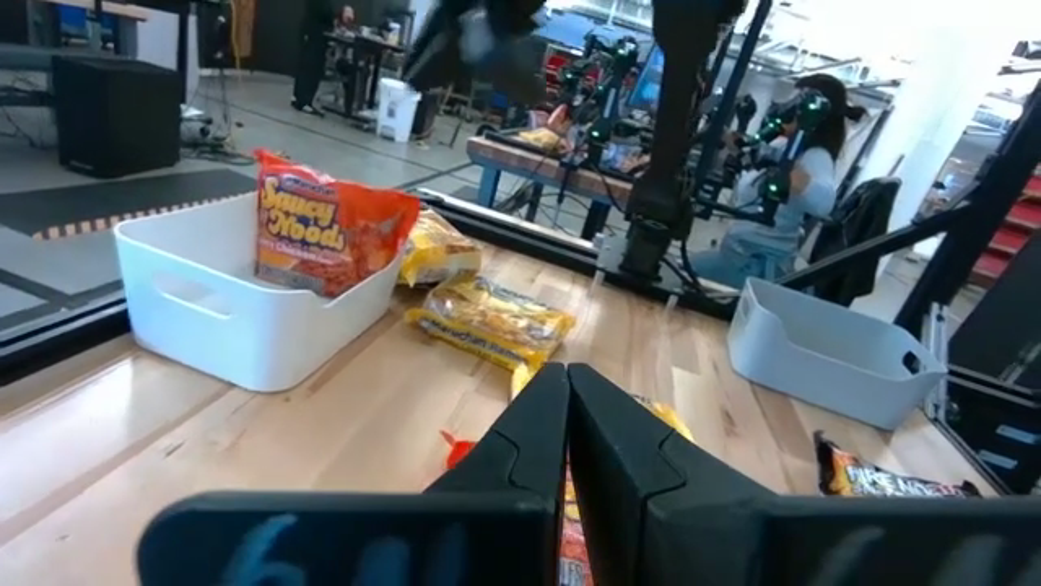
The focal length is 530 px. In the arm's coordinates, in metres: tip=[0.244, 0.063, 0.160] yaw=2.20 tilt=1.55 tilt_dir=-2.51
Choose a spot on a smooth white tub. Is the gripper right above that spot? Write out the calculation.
Smooth white tub: at (246, 318)
Where the gripper would land: below the picture
Error right in the picture ≈ -0.160 m
Error up in the picture ≈ 0.200 m
Picture right, in the arm's axes = (cos(yaw), sin(yaw)) = (cos(2.20), sin(2.20)) = (-0.589, 0.808)
Picture up, in the arm's axes = (-sin(yaw), cos(yaw)) = (-0.808, -0.589)
Move = error right · picture right + error up · picture up = -0.160 · (-0.589, 0.808) + 0.200 · (-0.808, -0.589) = (-0.067, -0.247) m
New position = tip + move = (0.244, 0.063) + (-0.067, -0.247) = (0.177, -0.184) m
Length of the move = √((-0.067)² + (-0.247)²) = 0.256 m
Lined up (within 0.02 m)? 0.256 ≥ 0.02, so no
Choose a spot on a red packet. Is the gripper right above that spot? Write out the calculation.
Red packet: at (327, 236)
Where the gripper would land: below the picture
Error right in the picture ≈ -0.163 m
Error up in the picture ≈ 0.346 m
Picture right, in the arm's axes = (cos(yaw), sin(yaw)) = (cos(2.20), sin(2.20)) = (-0.589, 0.808)
Picture up, in the arm's axes = (-sin(yaw), cos(yaw)) = (-0.808, -0.589)
Move = error right · picture right + error up · picture up = -0.163 · (-0.589, 0.808) + 0.346 · (-0.808, -0.589) = (-0.184, -0.335) m
New position = tip + move = (0.244, 0.063) + (-0.184, -0.335) = (0.060, -0.272) m
Length of the move = √((-0.184)² + (-0.335)²) = 0.382 m
Lined up (within 0.02 m)? 0.382 ≥ 0.02, so no
